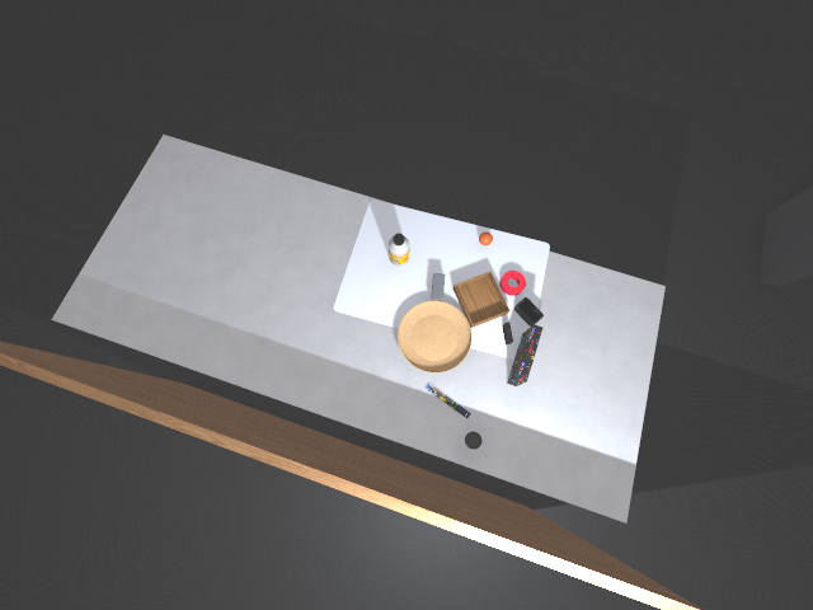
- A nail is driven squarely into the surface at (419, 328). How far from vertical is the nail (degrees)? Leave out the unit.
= 1
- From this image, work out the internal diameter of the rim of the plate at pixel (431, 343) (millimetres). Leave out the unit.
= 195
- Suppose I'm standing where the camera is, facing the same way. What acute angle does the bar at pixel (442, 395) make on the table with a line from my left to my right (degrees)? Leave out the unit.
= 36
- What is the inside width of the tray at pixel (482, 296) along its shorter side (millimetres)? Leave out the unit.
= 107
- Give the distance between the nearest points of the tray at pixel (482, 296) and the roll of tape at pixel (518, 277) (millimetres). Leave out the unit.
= 16
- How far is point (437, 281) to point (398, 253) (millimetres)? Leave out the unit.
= 135
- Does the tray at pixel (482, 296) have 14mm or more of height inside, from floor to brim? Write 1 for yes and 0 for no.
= 1
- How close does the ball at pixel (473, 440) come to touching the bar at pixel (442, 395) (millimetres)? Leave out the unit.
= 34
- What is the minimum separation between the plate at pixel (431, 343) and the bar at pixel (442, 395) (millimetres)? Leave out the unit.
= 30
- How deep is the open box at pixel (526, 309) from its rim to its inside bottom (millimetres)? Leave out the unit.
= 29
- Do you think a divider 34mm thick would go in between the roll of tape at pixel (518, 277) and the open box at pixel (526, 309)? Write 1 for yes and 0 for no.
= 0
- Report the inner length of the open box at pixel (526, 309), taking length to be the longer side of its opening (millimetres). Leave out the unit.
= 66
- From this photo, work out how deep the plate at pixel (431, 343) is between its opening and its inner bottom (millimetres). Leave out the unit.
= 22
